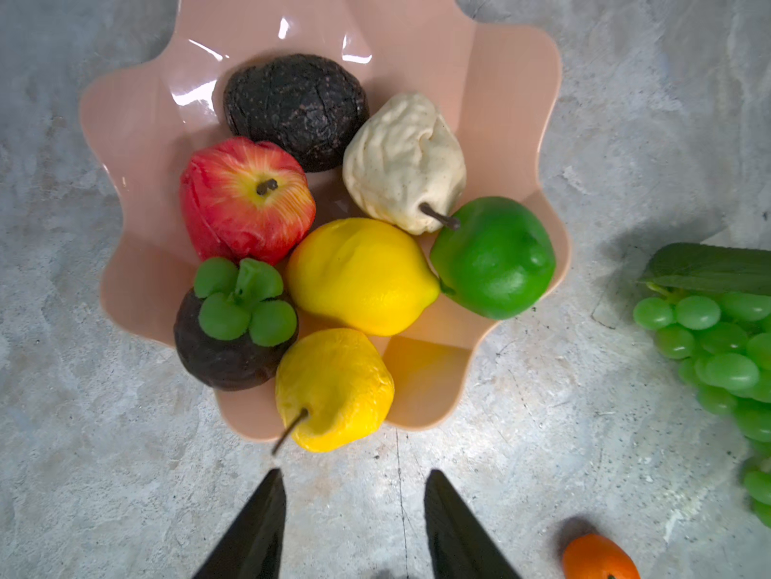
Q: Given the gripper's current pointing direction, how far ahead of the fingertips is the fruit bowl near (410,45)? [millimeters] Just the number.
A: 170
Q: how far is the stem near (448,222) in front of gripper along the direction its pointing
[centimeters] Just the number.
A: 6.6
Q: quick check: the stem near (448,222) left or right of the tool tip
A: right
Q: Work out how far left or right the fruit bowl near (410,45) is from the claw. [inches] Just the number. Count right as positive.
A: +1.4
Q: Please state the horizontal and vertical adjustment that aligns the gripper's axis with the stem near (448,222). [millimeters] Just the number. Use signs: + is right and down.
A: [+39, -55]
